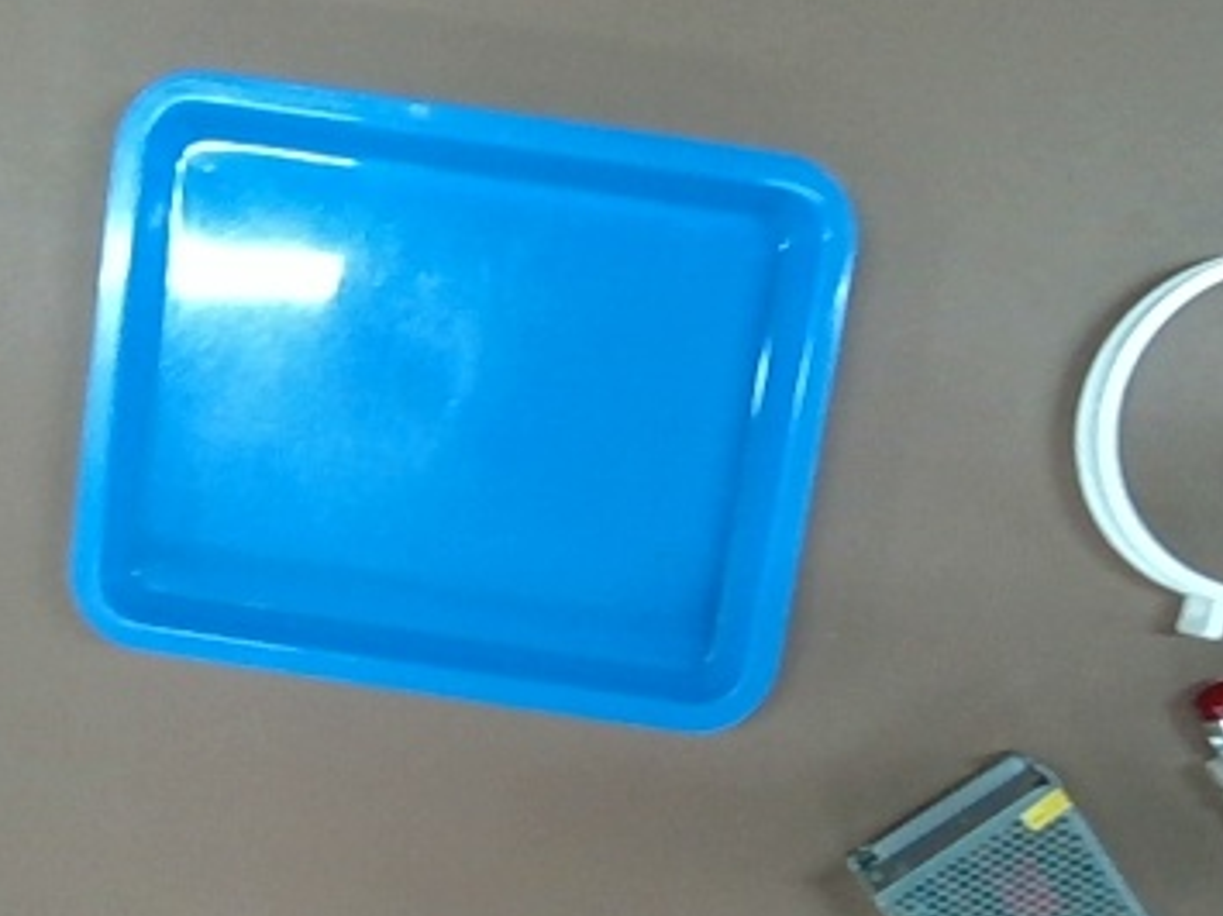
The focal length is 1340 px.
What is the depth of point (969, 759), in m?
0.658
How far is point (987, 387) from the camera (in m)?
0.629
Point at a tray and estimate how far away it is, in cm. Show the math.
Location: (456, 397)
Endpoints: (93, 349), (816, 454)
Size in pixels = √((816 − 93)² + (454 − 349)²) = 731 px
Physical size ≈ 33.4 cm
Distance = focal length × physical size / size in pixels = 1340 × 33.4 / 731 = 61.2 cm
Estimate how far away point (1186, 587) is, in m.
0.620
